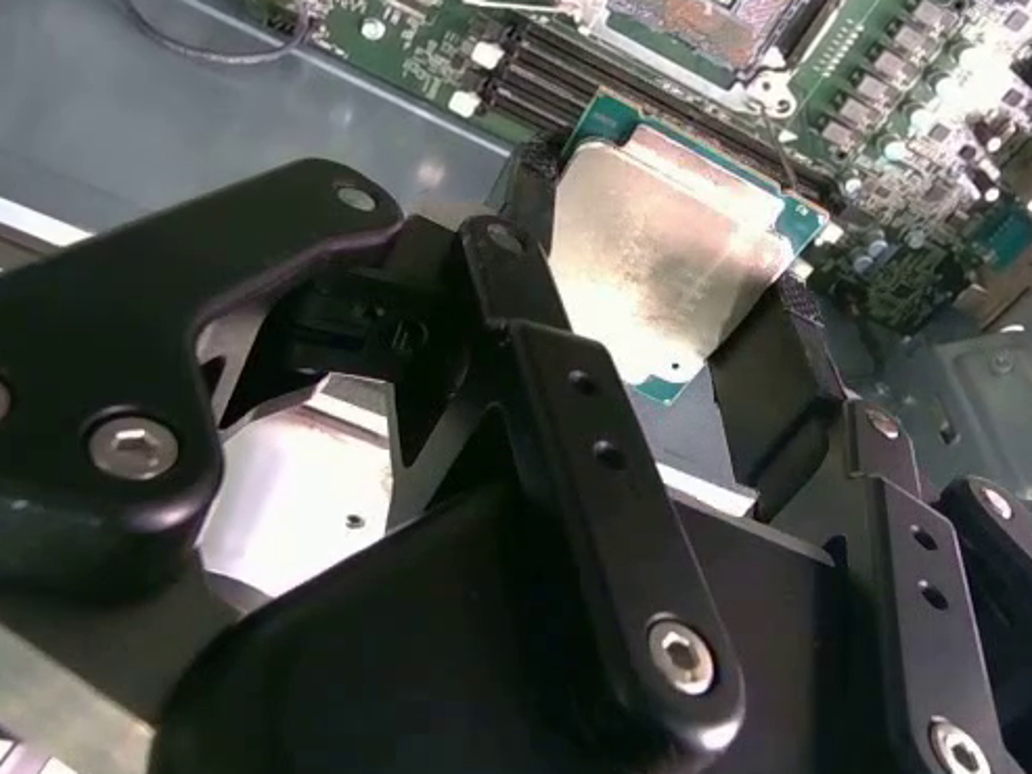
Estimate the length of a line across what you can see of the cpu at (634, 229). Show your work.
Physical size ≈ 4.3 cm
Opposite edges: (560, 174), (746, 313)
Apparent size = √((746 − 560)² + (313 − 174)²) = 232 px
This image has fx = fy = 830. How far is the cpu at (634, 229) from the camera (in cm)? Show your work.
Distance from the camera = focal length × physical size ÷ apparent size = 830 × 4.3 ÷ 232 = 15.4 cm
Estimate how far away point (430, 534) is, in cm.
7.4
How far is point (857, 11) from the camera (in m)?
0.290
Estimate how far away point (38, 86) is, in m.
0.217
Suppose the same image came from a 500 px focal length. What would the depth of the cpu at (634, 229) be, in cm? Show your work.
Distance from the camera = focal length × physical size ÷ apparent size = 500 × 4.3 ÷ 232 = 9.3 cm
